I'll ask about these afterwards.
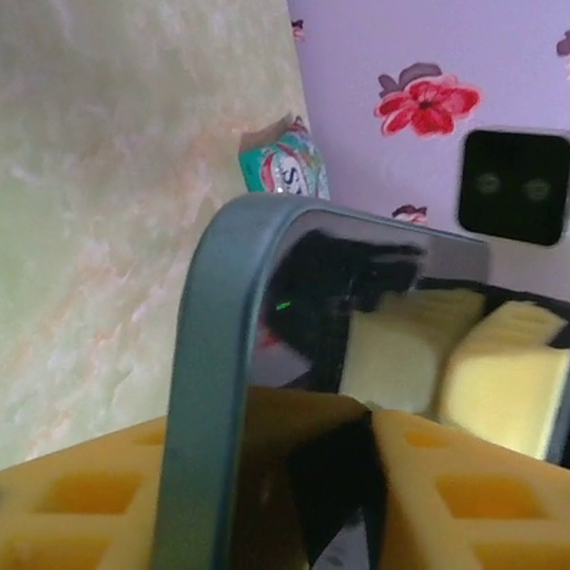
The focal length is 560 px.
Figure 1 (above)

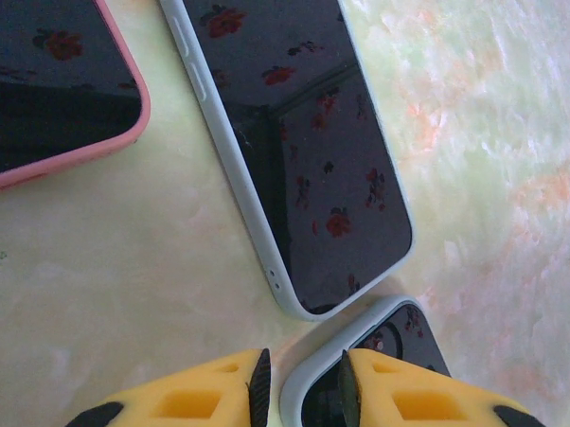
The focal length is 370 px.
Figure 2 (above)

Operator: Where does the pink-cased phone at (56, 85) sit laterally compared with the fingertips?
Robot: 6 centimeters to the left
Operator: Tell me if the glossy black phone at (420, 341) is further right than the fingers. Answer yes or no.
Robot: Yes
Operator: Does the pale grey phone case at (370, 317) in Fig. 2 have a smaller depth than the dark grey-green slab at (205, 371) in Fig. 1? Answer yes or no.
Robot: No
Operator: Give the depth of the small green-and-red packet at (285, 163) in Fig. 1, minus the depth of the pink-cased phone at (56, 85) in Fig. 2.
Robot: 42 centimeters
